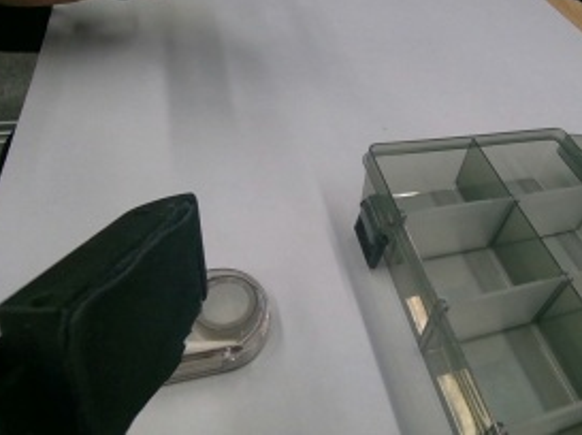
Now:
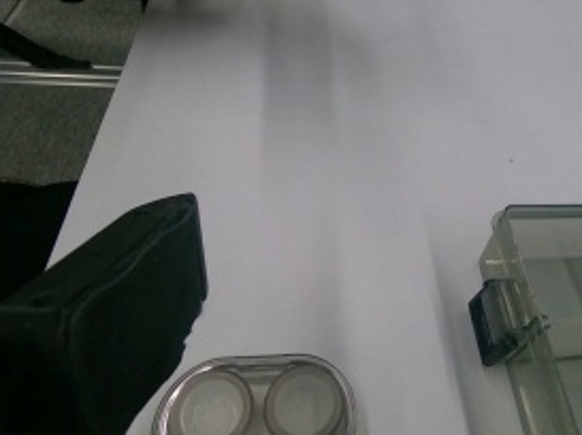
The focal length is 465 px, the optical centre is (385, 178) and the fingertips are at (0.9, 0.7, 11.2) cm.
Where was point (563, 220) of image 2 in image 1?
[419, 155]
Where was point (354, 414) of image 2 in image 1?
[269, 312]
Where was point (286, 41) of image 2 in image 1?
[184, 53]
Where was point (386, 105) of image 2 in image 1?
[277, 96]
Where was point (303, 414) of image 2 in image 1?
[225, 309]
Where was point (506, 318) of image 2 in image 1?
[377, 222]
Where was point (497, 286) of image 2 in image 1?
[369, 203]
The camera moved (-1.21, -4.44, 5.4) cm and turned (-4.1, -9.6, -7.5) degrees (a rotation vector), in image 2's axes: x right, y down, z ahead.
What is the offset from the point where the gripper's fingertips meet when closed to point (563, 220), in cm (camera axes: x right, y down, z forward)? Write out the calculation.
In image 1: (419, 155)
Lens distortion: small
Without the rotation = (419, 155) rotated by (4.1, 9.6, 7.5) degrees = (504, 130)
Disparity in y = 130 - 220 = -90 px
Pixels from centre = 130 - 178 = -48 px
Depth = (focal length × move down - pixels from centre × move ahead) / disparity = (465 × (-4.44) - (-48) × 5.4) / (-90) = (-2064.6 - (-259.2)) / (-90) = -1805.4 / (-90) = 20.1 cm
Right of the camera = (x - centre x) × depth / focal length = (563 - 385) × 20.1 / 465 = 7.7 cm
Down from the camera = (y - centre y) × depth / focal length = (220 - 178) × 20.1 / 465 = 1.8 cm
From the fingertips = (right, down, depth) - fingertips = (7.7, 1.8, 20.1) - (0.9, 0.7, 11.2) = (6.8, 1.1, 8.9) cm
If I closed now, would that point be between the fingertips? no
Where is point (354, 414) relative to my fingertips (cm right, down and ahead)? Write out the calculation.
In image 1: (269, 312)
Lens distortion: small
Without the rotation = (269, 312) rotated by (4.1, 9.6, 7.5) degrees = (337, 263)
Disparity in y = 263 - 414 = -151 px
Pixels from centre = 263 - 178 = 85 px
Depth = (focal length × move down - pixels from centre × move ahead) / disparity = (465 × (-4.44) - 85 × 5.4) / (-151) = (-2064.6 - 459) / (-151) = -2523.6 / (-151) = 16.7 cm
Right of the camera = (x - centre x) × depth / focal length = (354 - 385) × 16.7 / 465 = -1.1 cm
Down from the camera = (y - centre y) × depth / focal length = (414 - 178) × 16.7 / 465 = 8.5 cm
From the fingertips = (right, down, depth) - fingertips = (-1.1, 8.5, 16.7) - (0.9, 0.7, 11.2) = (-2.0, 7.8, 5.5) cm
If I closed now, would that point be between the fingertips? no
